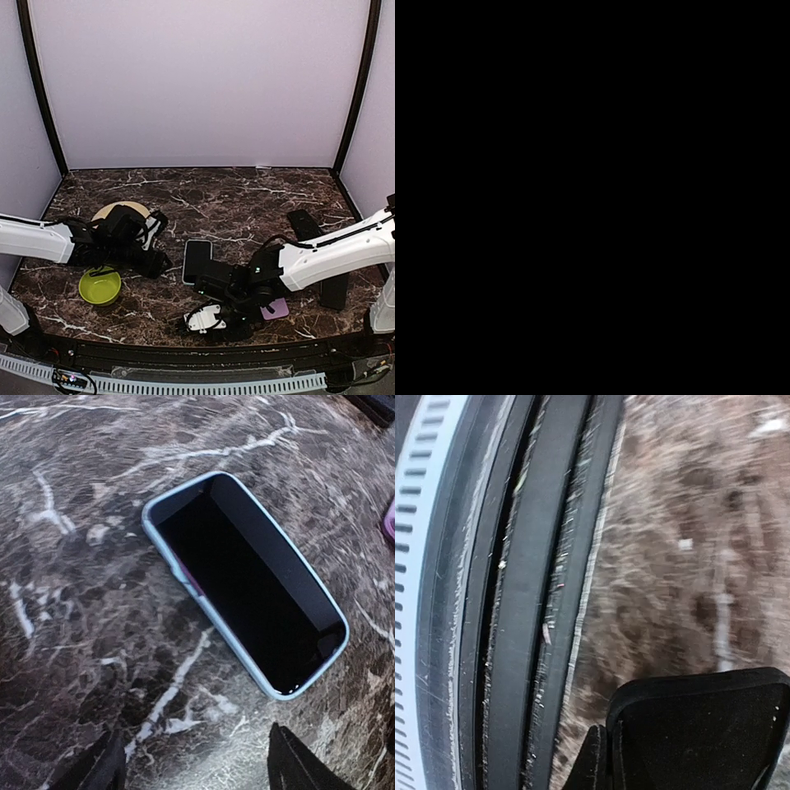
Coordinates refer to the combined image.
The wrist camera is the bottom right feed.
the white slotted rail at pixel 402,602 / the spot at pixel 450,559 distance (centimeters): 4
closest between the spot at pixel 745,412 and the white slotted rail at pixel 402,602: spot at pixel 745,412
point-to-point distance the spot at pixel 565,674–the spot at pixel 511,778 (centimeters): 8
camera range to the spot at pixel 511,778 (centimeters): 14
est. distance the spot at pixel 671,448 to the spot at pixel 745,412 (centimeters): 5
